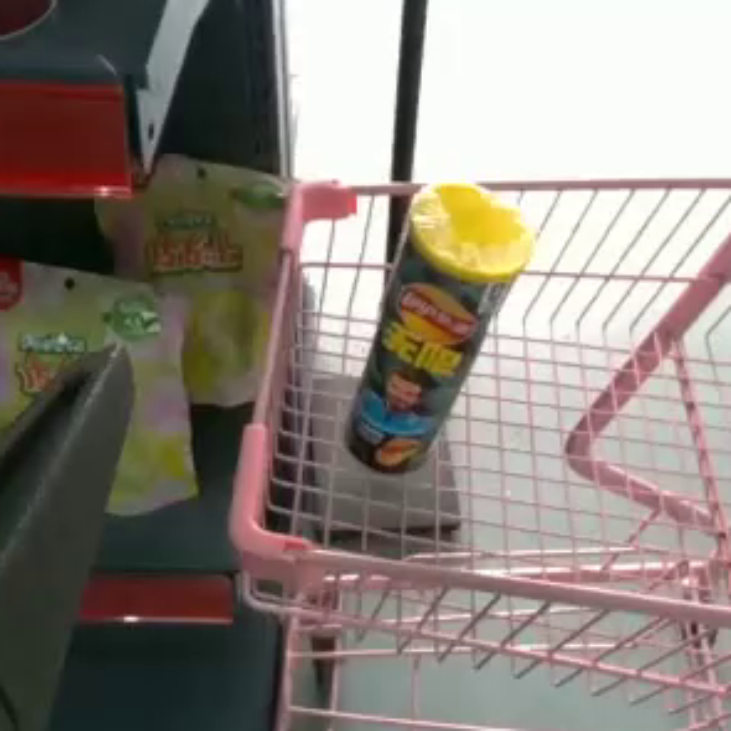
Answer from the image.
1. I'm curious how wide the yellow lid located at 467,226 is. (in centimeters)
Looks like 6.5 cm.
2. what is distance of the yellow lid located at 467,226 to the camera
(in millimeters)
Roughly 434 mm from the viewpoint.
